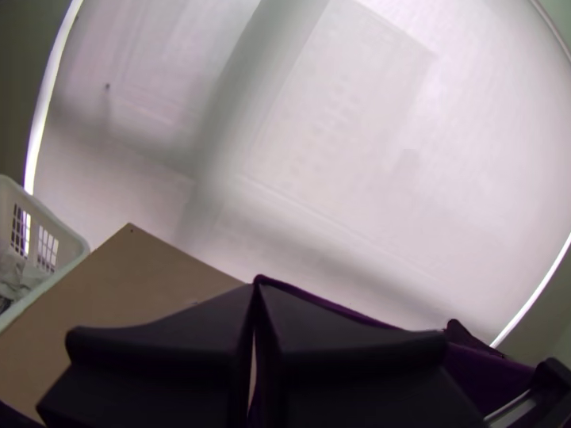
Question: How long would a straight line from the surface at (300, 280) to the surface at (205, 26) be?
Answer: roughly 65.5 cm

Question: What is the depth value of the surface at (266, 99)?
Answer: Estimated at 53.6 cm.

Question: Which of these is closer to the viewer: the surface at (300, 280) or the surface at (249, 57)?
Answer: Closer: the surface at (249, 57)

Question: In this image, which is closer: the surface at (431, 110) or the surface at (205, 26)?
Answer: The closer one is the surface at (205, 26).

